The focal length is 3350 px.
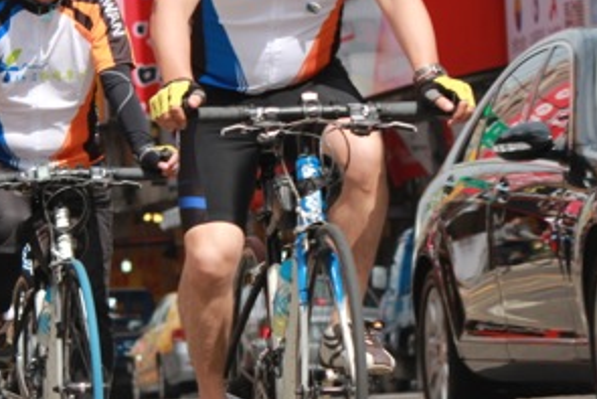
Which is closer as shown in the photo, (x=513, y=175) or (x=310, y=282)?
(x=310, y=282)

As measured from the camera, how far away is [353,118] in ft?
27.5

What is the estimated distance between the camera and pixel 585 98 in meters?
13.1

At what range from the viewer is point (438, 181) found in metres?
14.9

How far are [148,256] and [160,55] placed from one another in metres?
56.9

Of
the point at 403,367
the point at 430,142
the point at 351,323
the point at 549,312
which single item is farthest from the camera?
the point at 430,142

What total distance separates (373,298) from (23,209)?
20.9 meters

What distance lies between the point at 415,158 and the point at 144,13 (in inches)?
273

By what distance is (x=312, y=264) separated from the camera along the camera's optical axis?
27.4 feet

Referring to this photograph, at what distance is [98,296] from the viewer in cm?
1129

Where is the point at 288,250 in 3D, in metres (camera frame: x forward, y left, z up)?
(8.57, 0.03, -0.13)

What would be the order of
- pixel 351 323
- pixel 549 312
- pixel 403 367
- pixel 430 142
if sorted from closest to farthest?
pixel 351 323, pixel 549 312, pixel 403 367, pixel 430 142

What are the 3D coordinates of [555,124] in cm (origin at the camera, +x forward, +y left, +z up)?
(1339, -102, 30)

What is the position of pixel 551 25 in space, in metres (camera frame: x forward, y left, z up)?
(33.35, -2.51, 1.73)

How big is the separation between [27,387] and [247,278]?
8.16 ft

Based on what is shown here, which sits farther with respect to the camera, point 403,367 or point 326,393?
point 403,367

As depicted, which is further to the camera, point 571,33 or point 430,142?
point 430,142

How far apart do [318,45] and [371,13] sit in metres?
29.7

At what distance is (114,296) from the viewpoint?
47.2 metres

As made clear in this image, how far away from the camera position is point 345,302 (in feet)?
26.5

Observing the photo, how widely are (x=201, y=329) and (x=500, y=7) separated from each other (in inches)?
1065

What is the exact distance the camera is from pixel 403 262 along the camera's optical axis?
96.7 feet

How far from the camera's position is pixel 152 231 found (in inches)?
2467
